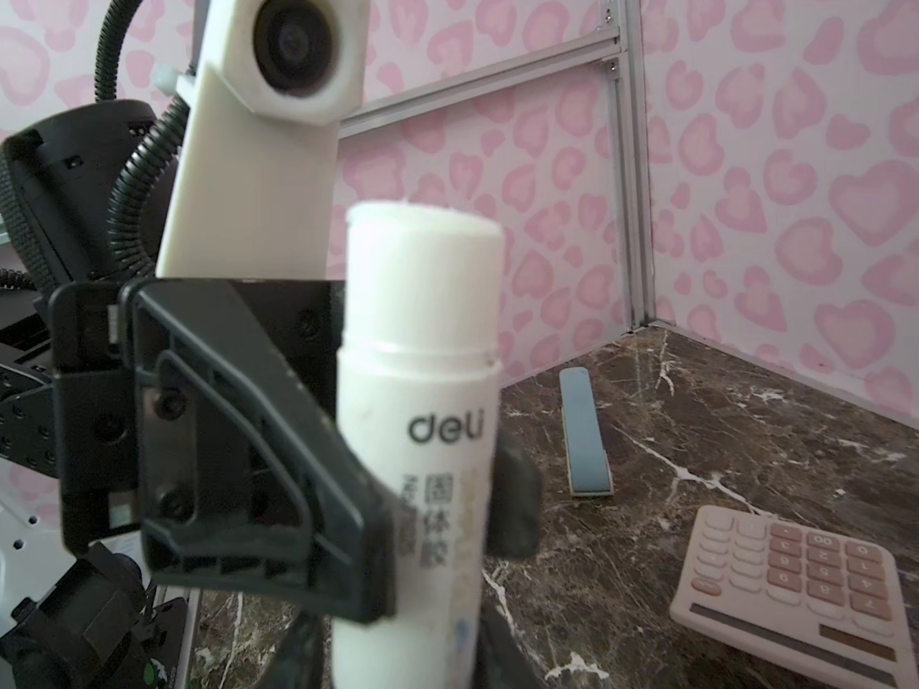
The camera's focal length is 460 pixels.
Input: Where, right or left, would the pink calculator be in a left-right mirrored copy of the picture?
Output: left
Input: Would a leftward sideways sweep of the gripper, in the camera's view, be the direction that could clip the pink calculator?
Output: no
